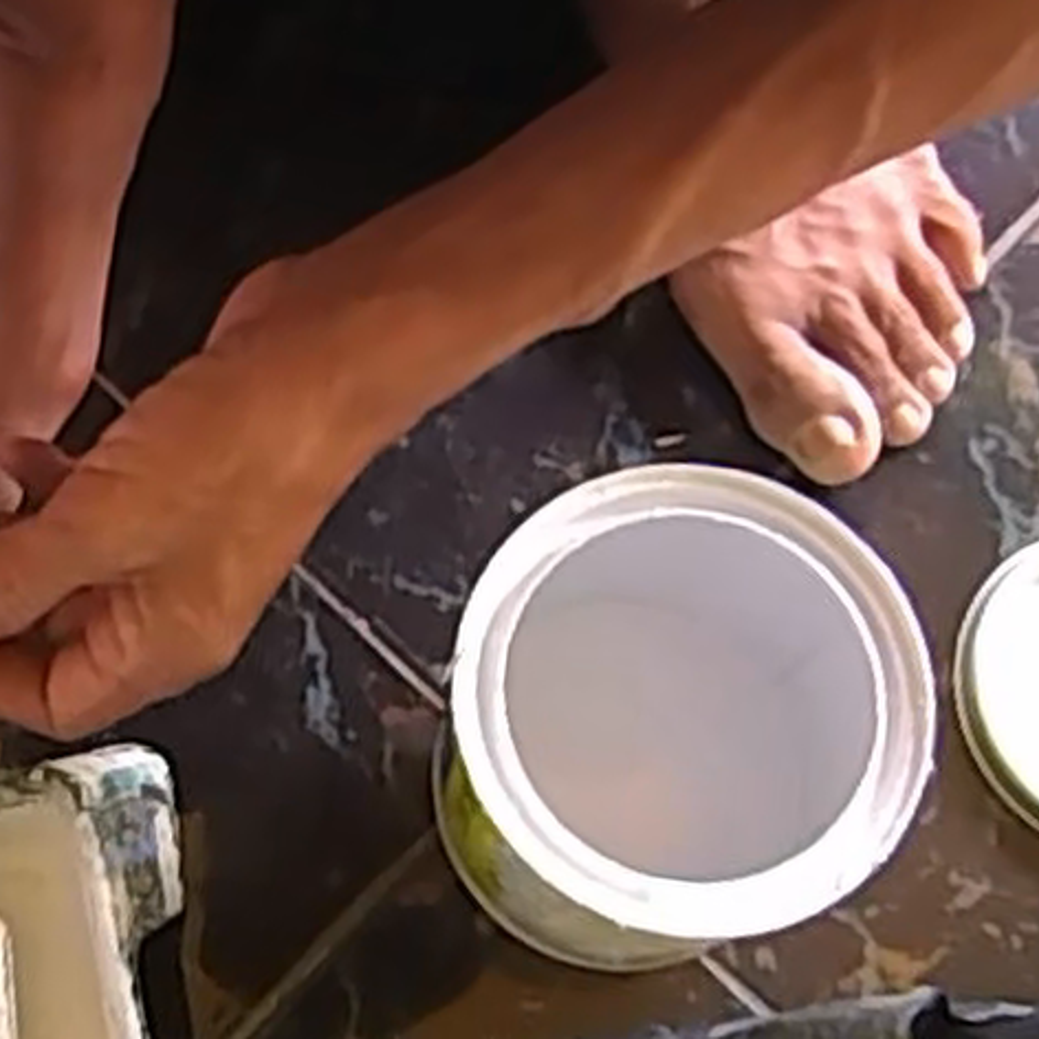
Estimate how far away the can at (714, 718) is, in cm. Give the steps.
Opposite edges: (663, 463), (663, 969)
Real span ≈ 13.0 cm
Span in pixels = 969 - 463 = 506 px
Focal length ≈ 1630 px
Distance = focal length · real span / span in pixels = 1630 · 13.0 / 506 = 41.9 cm
